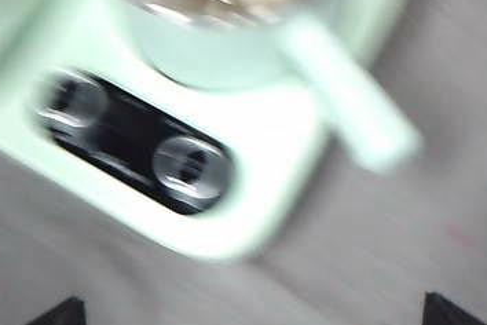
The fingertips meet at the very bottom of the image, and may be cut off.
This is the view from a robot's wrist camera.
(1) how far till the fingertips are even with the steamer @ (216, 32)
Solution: 20.7 centimetres
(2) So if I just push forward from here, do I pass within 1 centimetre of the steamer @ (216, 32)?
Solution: nope
